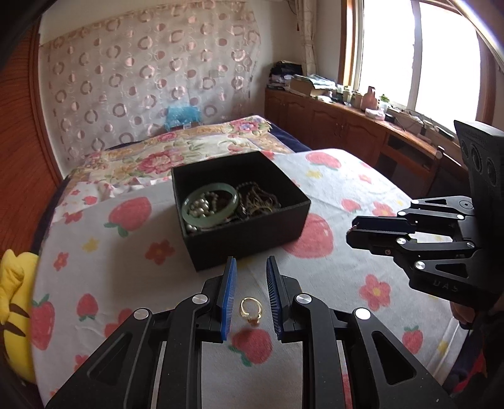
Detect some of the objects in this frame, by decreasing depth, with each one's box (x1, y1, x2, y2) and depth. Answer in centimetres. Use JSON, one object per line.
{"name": "wooden cabinet", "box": [265, 89, 284, 127], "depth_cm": 190.3}
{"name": "wooden cabinet", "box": [280, 95, 311, 146], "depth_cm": 174.9}
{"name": "blue plastic bag", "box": [164, 106, 201, 131], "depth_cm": 169.3}
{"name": "wooden cabinet", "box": [308, 105, 344, 149], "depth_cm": 143.0}
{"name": "cardboard box", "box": [290, 78, 332, 97], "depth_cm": 142.3}
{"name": "pink bottle", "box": [361, 86, 378, 111], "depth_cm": 114.8}
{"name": "wooden cabinet", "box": [343, 117, 387, 166], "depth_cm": 114.2}
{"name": "floral blanket", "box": [52, 115, 292, 223], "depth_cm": 82.1}
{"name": "green jade bangle", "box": [181, 182, 239, 228], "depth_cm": 20.5}
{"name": "black box", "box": [172, 152, 311, 271], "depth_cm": 17.9}

